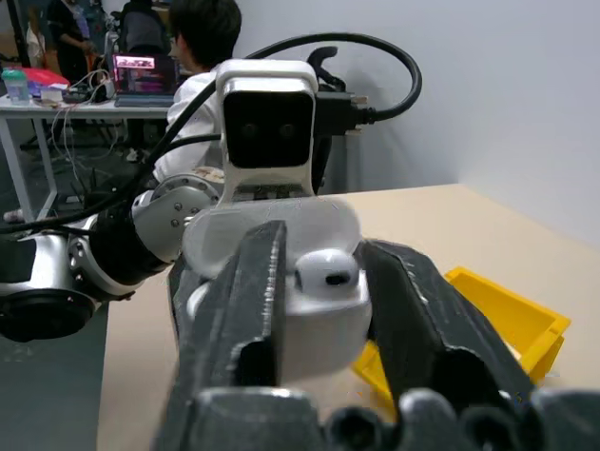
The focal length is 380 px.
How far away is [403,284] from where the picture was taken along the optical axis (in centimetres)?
7.3

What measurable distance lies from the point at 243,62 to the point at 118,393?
0.304 meters

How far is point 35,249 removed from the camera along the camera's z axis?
0.267 meters

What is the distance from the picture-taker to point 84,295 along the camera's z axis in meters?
0.273

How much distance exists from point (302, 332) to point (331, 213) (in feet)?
0.126

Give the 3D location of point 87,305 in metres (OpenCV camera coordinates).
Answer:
(-0.159, 0.060, 0.276)

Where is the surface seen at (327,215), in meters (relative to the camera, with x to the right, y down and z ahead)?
(0.009, -0.003, 0.121)

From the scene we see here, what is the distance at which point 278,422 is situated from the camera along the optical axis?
1.80 inches

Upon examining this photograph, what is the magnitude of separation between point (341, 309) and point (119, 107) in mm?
1640

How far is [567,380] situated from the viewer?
376 millimetres

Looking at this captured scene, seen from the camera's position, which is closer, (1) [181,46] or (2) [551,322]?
(2) [551,322]

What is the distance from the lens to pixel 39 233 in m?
0.278

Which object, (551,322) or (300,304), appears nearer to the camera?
(300,304)

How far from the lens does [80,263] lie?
264 mm

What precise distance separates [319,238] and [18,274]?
246mm

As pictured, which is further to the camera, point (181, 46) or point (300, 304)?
point (181, 46)

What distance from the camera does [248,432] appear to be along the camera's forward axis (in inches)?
1.75

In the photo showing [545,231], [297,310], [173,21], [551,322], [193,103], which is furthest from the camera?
[173,21]

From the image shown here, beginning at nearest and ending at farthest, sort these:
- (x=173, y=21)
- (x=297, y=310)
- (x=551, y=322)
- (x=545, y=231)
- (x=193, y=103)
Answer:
(x=297, y=310) < (x=193, y=103) < (x=551, y=322) < (x=545, y=231) < (x=173, y=21)

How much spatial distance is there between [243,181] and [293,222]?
0.241 ft

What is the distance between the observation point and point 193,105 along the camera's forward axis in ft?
0.722

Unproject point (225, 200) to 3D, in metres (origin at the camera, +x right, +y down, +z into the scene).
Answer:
(-0.038, -0.013, 0.192)

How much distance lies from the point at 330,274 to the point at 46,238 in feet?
0.850
